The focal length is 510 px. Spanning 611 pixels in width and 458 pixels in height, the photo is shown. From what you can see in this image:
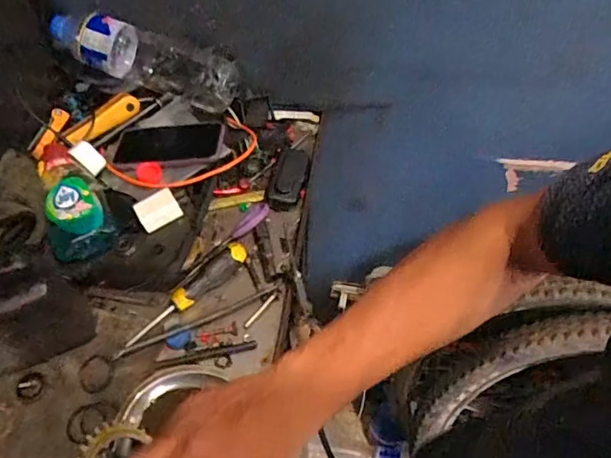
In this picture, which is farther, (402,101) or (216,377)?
(402,101)

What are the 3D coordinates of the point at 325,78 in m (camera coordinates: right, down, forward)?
(0.031, -0.235, 0.798)

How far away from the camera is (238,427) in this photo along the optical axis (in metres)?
0.357

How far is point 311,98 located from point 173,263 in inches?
14.80

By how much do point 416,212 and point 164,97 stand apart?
567 mm

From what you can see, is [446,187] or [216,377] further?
[446,187]

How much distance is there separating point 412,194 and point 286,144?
33.1cm

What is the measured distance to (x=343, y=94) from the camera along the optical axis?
824 millimetres

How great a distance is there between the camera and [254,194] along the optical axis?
749 mm

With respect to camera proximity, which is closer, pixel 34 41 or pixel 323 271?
pixel 34 41

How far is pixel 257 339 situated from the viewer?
61.3 cm

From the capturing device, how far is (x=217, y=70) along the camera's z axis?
2.322 ft

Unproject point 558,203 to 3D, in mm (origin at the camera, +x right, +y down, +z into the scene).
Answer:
(175, -18, 353)

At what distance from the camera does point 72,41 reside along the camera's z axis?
74.5 cm

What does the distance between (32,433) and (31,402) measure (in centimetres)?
3.4

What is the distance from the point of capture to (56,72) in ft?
2.470

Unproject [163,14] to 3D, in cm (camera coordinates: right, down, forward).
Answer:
(-21.0, -31.8, 75.5)

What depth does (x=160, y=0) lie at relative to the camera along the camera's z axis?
0.729m

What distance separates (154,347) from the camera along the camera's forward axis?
60.4 centimetres

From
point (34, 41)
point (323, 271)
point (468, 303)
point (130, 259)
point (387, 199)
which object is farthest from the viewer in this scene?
point (323, 271)

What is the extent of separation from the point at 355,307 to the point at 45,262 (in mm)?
402

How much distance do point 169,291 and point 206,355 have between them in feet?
0.332

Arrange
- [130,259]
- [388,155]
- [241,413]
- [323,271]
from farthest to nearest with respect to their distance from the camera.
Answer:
[323,271] > [388,155] > [130,259] > [241,413]
